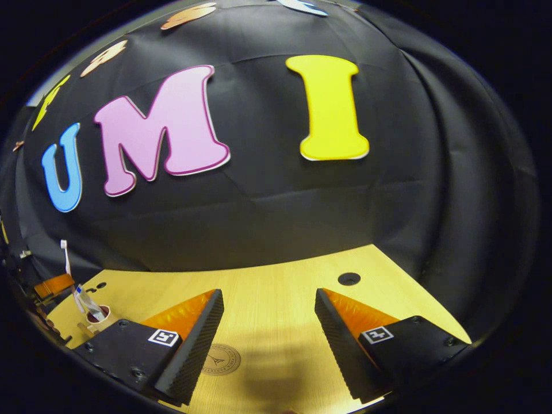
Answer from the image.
Question: The point at (x=284, y=85) and the black cloth wall at (x=265, y=218): which of them is farther from the lens?
Answer: black cloth wall at (x=265, y=218)

Question: The point at (x=286, y=268) and the point at (x=238, y=196): which of them is farther from the lens?
Answer: point at (x=286, y=268)

Question: The point at (x=319, y=345) and the point at (x=240, y=234): which of them is farther from the lens?
Answer: point at (x=240, y=234)

Question: The point at (x=188, y=314) and the point at (x=243, y=188): which of them is farther from the lens?
Answer: point at (x=243, y=188)

Question: Please determine how far apart the black cloth wall at (x=265, y=218) and the point at (x=238, y=196) are. I need it in cm. No need to be exact. Just the number.
Answer: 9

Question: Estimate the true distance between the point at (x=319, y=345) and the point at (x=286, y=268). I need it in cm. No need to be exact. Just the number.
Answer: 28

